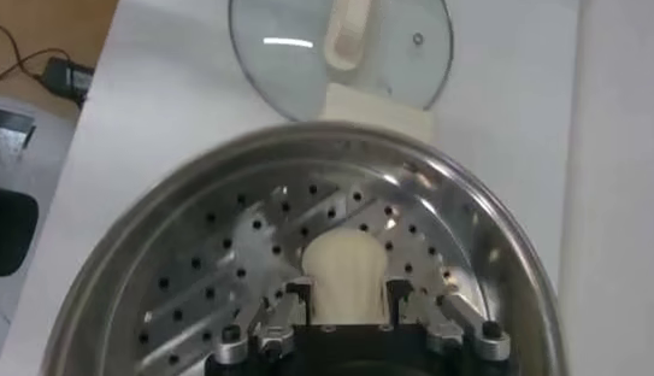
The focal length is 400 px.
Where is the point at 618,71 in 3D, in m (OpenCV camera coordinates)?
(0.387, -0.154, 0.522)

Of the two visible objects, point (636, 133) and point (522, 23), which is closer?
point (636, 133)

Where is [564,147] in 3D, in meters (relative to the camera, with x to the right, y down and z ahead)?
(0.323, -0.055, 0.536)

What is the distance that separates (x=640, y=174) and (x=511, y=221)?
0.324 meters

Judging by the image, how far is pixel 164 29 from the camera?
1.509ft

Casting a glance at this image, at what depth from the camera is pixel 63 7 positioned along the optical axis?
1161mm

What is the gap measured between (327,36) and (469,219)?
311 mm

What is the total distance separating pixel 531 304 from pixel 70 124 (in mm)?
1050

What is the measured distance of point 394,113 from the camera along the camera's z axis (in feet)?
0.881

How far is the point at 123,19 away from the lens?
45.3 centimetres

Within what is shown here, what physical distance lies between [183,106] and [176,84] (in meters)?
0.027

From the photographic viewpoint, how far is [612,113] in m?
0.517

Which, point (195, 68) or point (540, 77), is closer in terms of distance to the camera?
point (195, 68)

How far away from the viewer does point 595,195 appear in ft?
1.670

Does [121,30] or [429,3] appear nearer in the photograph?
[121,30]

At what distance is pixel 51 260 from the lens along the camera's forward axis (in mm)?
395

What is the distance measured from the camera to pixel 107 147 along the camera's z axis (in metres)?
0.425
